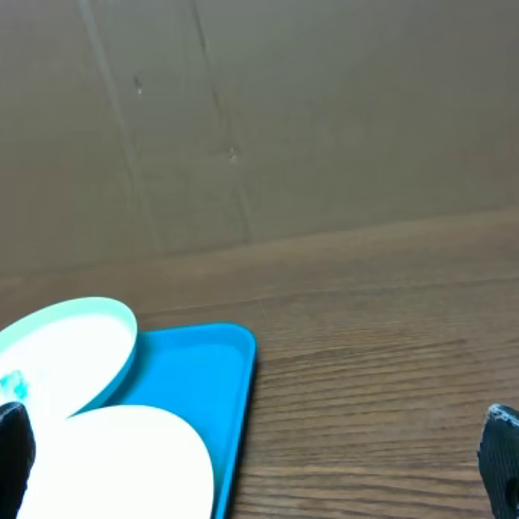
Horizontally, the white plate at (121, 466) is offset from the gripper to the left.
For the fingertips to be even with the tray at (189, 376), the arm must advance 0.261 m.
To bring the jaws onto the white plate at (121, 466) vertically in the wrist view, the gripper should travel 0.205 m down.
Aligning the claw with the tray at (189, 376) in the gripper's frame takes 0.059 m left and 0.197 m down.
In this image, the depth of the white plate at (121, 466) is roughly 0.336 m.
